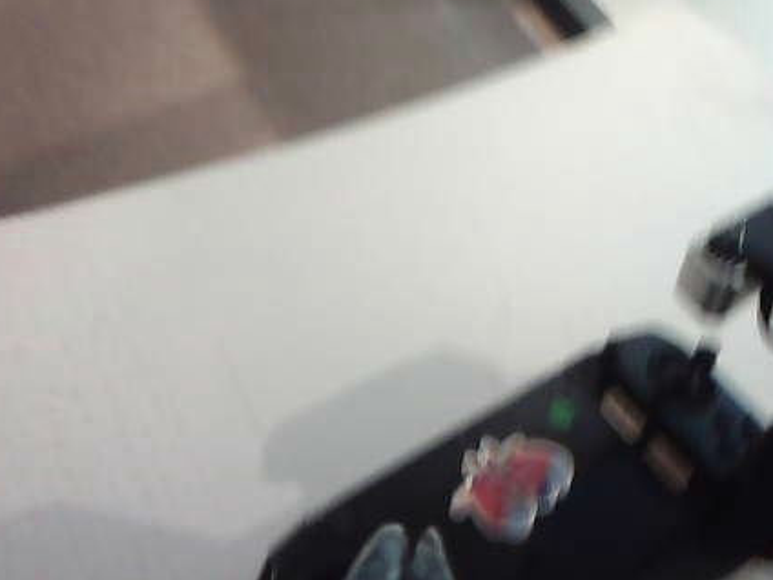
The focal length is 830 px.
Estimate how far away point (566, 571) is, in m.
0.299
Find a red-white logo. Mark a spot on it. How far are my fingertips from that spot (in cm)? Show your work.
Where the fingertips would meet: at (406, 568), depth: about 9.5 cm
Red-white logo: at (518, 478), depth: about 31.7 cm
Forward = object depth - fingertip depth = 31.7 - 9.5 = 22.2 cm
Right of the fingertips: about 2.1 cm
Down from the fingertips: about 5.5 cm
Straight-line distance = sqrt(forward^2 + right^2 + down^2) = sqrt(22.2^2 + 2.1^2 + 5.5^2) = 23.0 cm
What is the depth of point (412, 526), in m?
0.293
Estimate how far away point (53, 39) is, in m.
1.379
